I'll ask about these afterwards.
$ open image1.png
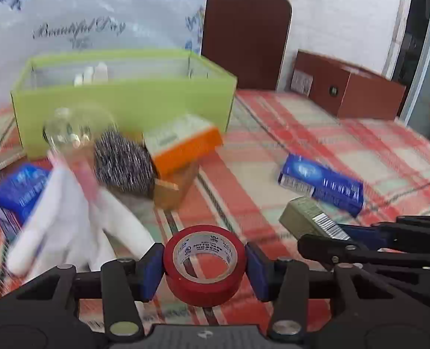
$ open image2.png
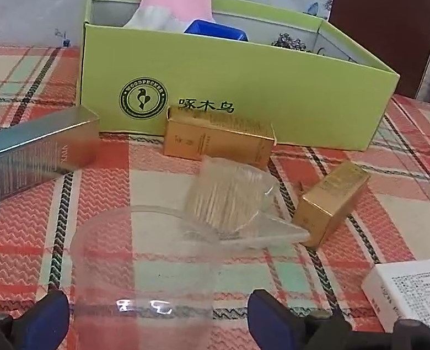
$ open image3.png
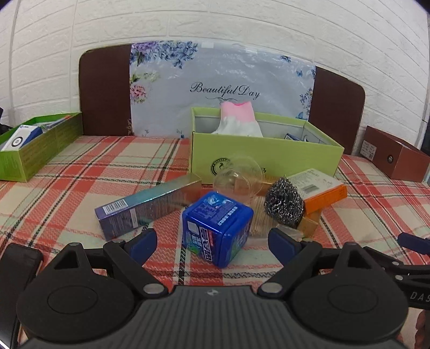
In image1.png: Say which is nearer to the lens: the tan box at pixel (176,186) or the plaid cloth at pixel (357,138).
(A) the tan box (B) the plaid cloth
A

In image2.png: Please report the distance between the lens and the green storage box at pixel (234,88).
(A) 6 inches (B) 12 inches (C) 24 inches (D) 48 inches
B

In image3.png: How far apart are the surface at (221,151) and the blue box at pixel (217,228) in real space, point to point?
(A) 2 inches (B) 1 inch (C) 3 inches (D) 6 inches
D

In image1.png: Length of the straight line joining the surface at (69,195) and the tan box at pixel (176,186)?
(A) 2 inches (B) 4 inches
B

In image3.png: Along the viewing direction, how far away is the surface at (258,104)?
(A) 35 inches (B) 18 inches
B

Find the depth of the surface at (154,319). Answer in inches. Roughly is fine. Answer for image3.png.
2 inches.

